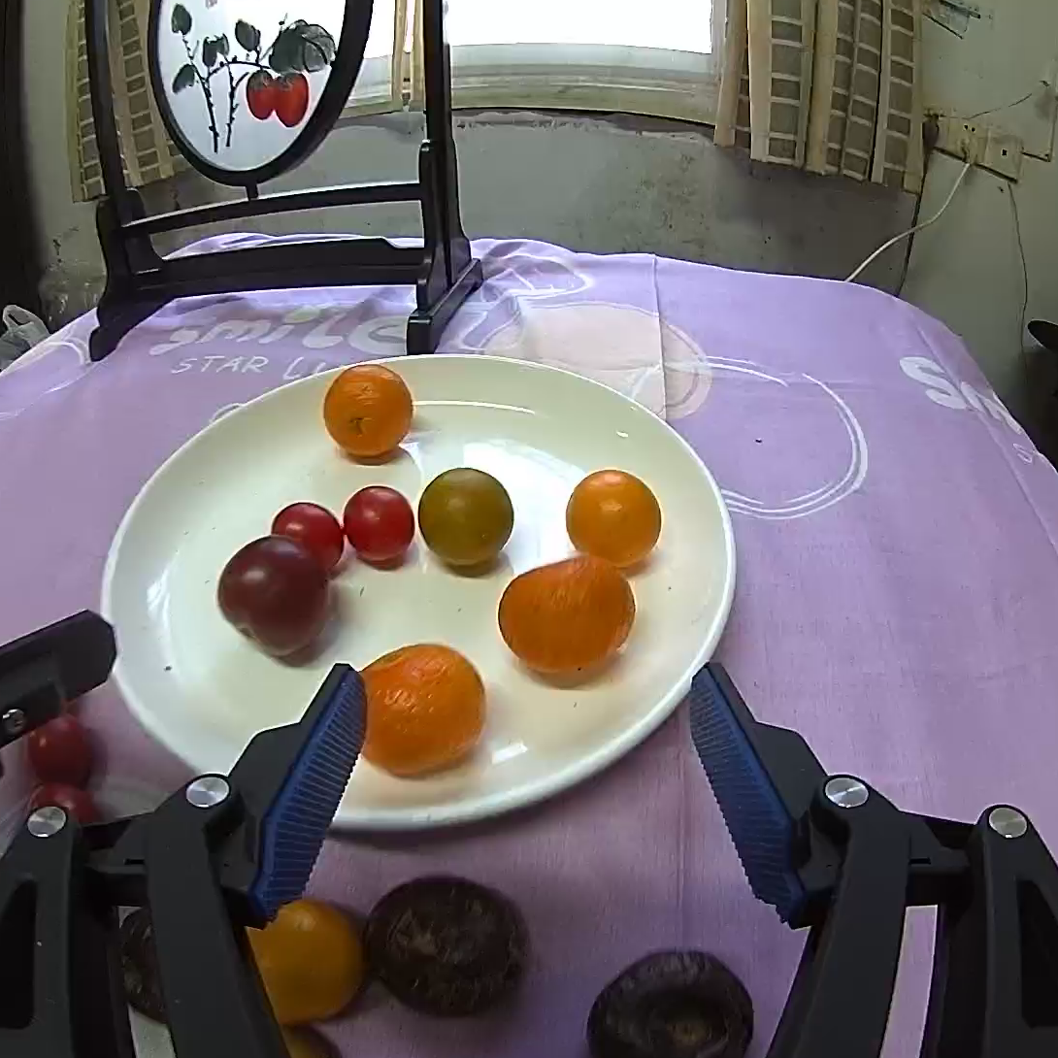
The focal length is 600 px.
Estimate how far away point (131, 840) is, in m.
0.065
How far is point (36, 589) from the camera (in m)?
0.231
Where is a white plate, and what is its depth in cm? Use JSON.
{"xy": [535, 426], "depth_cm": 30.5}
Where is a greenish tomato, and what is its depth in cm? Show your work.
Pixel: (465, 510)
Opposite edges: (431, 482), (499, 550)
Span in the image = sqrt((499 - 431)^2 + (550 - 482)^2) = 96 px
Real span ≈ 3.8 cm
Depth = focal length * real span / span in the image = 600 * 3.8 / 96 = 23.8 cm
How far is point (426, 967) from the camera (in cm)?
11.8
